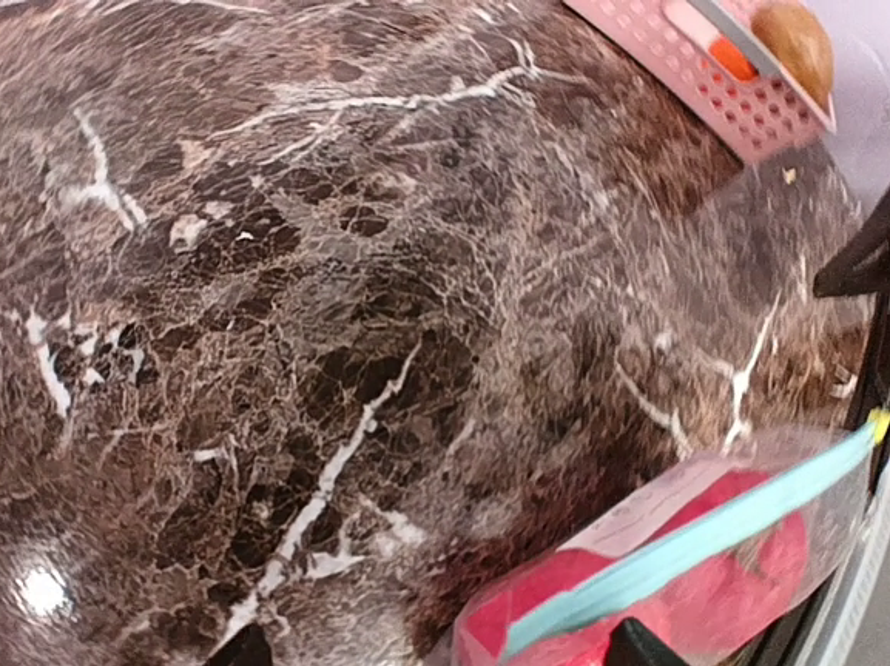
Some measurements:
Input: which way in the cam pic up or down so the jaws face the brown fruit
Reply in plain English.
Output: Up, in the camera frame.
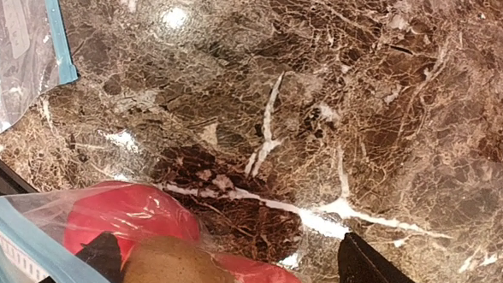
Input: which way in the cam pic up or down so the jaws face the bag at pixel x=19, y=27
Reply in plain English.
Output: Up, in the camera frame.
